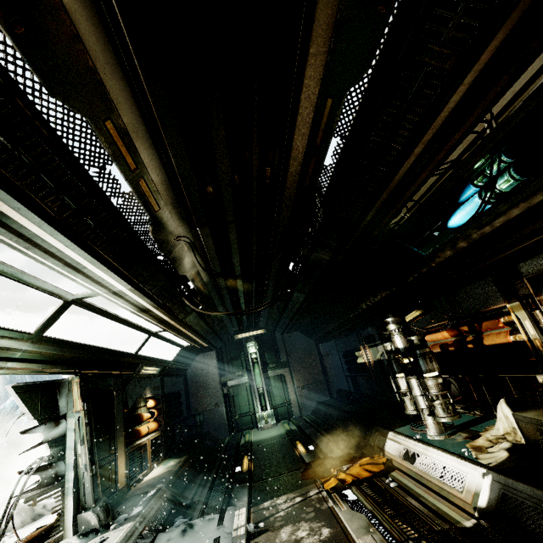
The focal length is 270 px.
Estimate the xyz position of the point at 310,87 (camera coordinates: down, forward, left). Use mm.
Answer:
(-1739, 2570, -373)

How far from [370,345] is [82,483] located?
30.7 ft

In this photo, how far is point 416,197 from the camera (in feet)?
16.3

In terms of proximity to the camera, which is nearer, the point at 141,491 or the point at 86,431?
the point at 86,431

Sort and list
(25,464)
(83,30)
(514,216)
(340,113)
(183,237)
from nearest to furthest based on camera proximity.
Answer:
(83,30), (340,113), (514,216), (183,237), (25,464)

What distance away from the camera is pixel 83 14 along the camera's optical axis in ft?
5.76

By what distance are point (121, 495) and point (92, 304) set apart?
15.3ft

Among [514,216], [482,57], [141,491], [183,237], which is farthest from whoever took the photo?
[141,491]

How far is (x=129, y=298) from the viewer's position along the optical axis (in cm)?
473

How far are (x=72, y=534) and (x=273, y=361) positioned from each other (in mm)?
10311

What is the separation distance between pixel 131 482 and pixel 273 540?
4.67 meters

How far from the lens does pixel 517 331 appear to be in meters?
4.95

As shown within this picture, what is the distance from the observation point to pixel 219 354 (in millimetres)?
14273

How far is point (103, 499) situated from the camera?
5.07 meters

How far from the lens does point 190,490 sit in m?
6.92

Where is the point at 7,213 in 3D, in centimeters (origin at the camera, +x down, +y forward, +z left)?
(-49, 230, 224)

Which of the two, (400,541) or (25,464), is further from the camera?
(25,464)

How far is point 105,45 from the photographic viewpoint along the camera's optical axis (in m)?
1.93

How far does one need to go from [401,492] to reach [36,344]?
630 cm

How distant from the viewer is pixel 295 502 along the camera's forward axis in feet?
16.6

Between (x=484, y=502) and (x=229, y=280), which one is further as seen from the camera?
(x=229, y=280)

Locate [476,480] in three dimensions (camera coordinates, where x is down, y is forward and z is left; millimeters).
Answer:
(2916, 3785, -2857)

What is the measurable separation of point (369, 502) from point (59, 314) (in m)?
5.76
